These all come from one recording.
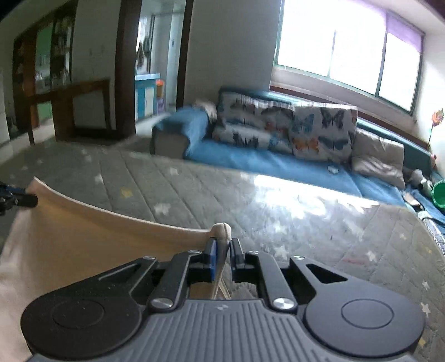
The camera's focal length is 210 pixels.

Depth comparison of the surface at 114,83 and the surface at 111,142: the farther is the surface at 111,142.
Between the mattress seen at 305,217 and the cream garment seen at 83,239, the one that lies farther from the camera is the mattress.
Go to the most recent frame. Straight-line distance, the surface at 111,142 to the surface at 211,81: 1.39 meters.
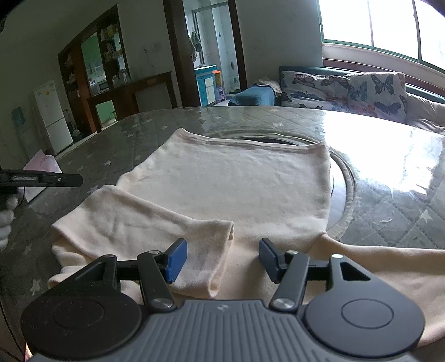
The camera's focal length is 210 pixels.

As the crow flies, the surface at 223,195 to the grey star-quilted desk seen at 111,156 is 0.31 meters.
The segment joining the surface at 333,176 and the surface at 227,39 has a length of 4.68 meters.
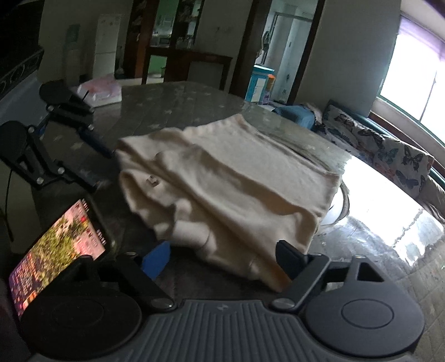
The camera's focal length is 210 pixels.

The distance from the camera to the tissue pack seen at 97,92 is 0.41 meters.
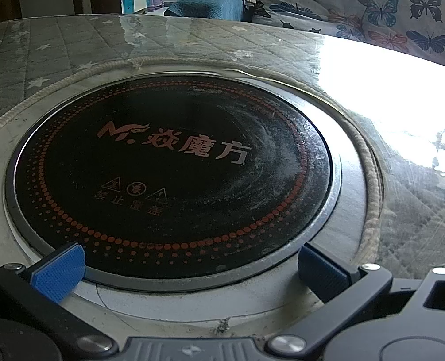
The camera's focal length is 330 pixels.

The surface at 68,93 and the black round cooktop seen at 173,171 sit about 0.17 meters from each other.
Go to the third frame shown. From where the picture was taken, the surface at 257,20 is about 1.86 meters away.
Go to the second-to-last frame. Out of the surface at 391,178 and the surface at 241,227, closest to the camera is the surface at 241,227.
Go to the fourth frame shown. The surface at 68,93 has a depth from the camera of 0.29 meters.
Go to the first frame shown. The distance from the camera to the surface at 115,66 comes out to 1.76 meters.
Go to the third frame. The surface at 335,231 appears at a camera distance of 0.26 meters.
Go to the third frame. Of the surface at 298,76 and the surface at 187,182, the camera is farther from the surface at 298,76.
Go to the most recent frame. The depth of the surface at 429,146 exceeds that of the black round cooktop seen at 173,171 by 0.03 meters.
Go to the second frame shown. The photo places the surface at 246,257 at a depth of 0.17 meters.
